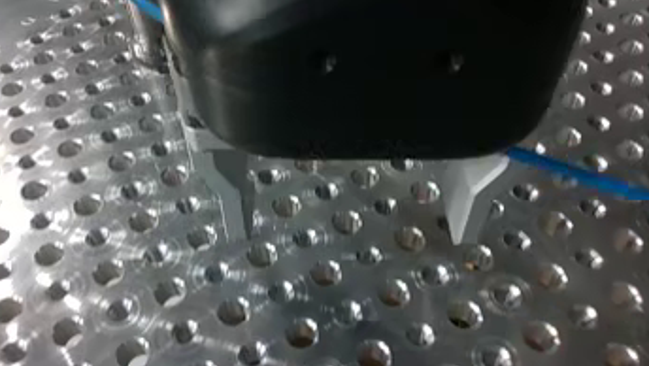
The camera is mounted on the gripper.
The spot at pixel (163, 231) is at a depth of 0.177 m.
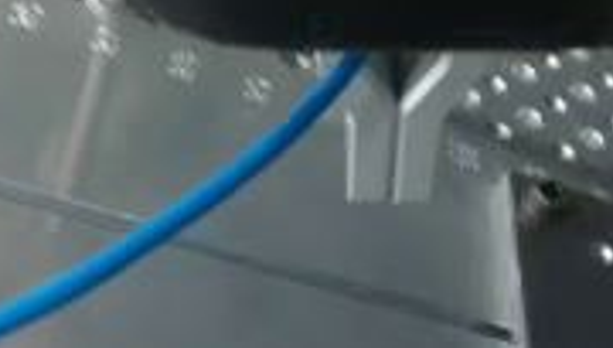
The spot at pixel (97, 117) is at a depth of 0.241 m.
